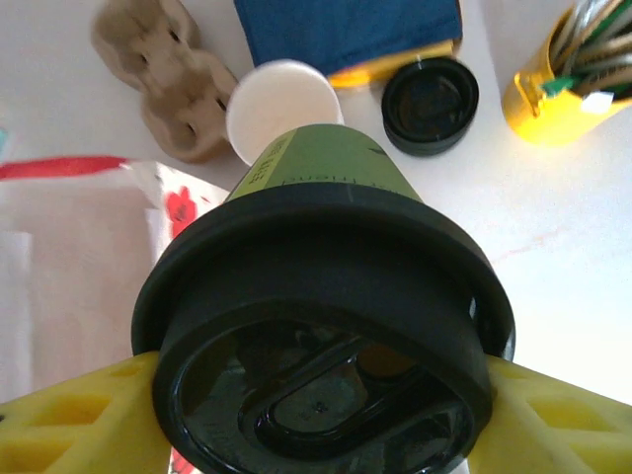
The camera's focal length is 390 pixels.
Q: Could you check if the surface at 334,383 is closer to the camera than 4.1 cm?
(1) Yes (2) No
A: 2
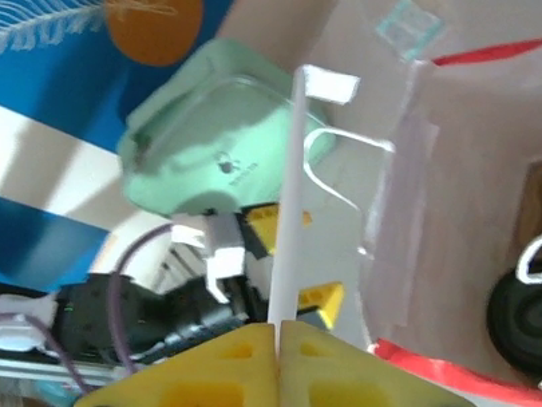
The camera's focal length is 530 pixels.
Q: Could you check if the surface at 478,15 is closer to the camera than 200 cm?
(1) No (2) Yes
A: 2
